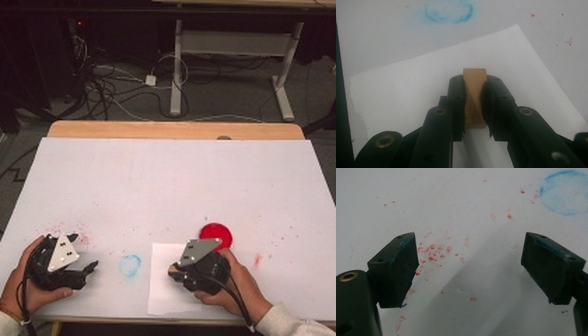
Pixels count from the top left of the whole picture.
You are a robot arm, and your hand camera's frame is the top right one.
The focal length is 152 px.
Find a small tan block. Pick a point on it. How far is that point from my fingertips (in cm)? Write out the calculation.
Where the fingertips would meet: pixel (473, 95), depth ≈ 11.2 cm
Small tan block: pixel (474, 94), depth ≈ 9.5 cm
Ahead = object depth - fingertip depth = 9.5 - 11.2 = -1.7 cm
Right of the fingertips ≈ -0.1 cm
Down from the fingertips ≈ -0.2 cm
Total distance = sqrt(ahead^2 + right^2 + down^2) = sqrt((-1.7)^2 + (-0.1)^2 + (-0.2)^2) = 1.7 cm
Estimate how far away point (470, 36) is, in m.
0.140
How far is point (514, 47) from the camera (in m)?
0.136
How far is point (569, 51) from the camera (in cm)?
13.7
